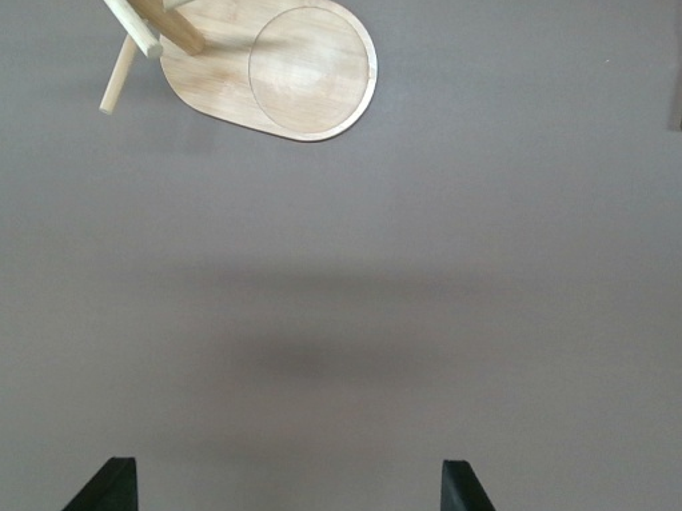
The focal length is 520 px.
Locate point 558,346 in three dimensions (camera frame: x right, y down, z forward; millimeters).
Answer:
(240, 101, 574)

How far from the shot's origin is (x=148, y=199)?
54.8 centimetres

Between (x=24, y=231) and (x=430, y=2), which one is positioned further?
(x=24, y=231)

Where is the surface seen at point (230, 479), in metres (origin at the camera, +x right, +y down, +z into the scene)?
(-0.133, 0.268, 0.602)

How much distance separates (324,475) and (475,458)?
0.582ft

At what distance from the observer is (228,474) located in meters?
0.60

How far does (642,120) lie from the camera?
534mm

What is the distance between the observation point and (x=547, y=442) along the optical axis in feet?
1.95

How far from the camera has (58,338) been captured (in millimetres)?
573

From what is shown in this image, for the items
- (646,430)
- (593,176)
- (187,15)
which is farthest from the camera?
(646,430)

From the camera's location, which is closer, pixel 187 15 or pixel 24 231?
pixel 187 15

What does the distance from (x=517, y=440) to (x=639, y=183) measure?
31.1cm

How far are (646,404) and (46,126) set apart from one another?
72.4cm

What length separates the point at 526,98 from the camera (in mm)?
531

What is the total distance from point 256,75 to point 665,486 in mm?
650

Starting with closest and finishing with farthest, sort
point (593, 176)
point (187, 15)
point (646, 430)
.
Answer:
point (187, 15)
point (593, 176)
point (646, 430)

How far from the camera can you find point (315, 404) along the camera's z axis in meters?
0.59

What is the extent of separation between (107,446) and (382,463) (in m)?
0.33

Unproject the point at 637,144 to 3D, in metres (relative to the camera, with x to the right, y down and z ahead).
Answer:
(0.302, -0.113, 0.538)

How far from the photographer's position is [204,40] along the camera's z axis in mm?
511

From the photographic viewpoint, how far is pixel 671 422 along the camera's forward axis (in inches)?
23.15

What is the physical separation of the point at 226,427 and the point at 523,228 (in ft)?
1.31

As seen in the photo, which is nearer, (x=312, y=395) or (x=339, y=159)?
(x=339, y=159)
